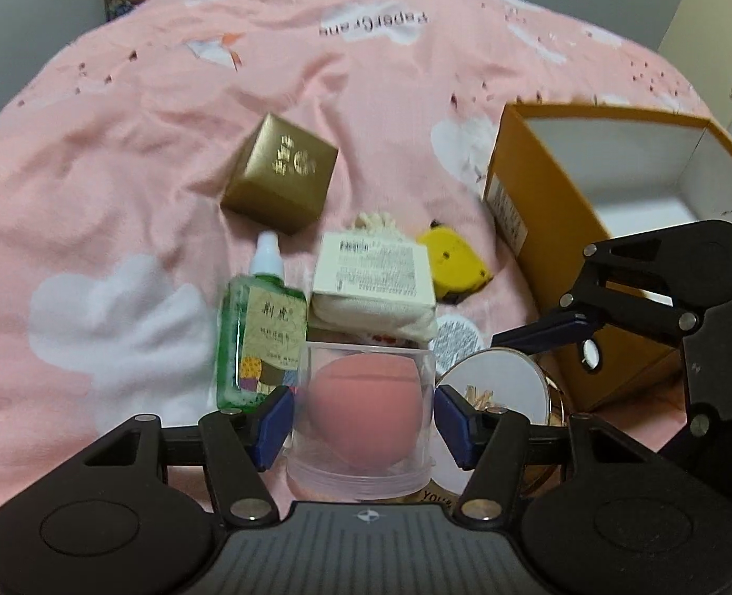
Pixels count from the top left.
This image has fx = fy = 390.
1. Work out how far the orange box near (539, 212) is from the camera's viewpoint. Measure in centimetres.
25.4 cm
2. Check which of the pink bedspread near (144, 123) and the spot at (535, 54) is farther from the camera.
the spot at (535, 54)
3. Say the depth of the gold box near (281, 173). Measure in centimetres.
23.2 cm
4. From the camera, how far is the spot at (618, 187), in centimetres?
36.5 cm
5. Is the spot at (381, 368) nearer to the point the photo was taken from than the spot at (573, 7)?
yep
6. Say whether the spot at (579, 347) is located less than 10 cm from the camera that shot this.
nope
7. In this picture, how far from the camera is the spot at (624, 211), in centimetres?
35.3 cm
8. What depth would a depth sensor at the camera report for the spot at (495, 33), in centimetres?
52.4 cm
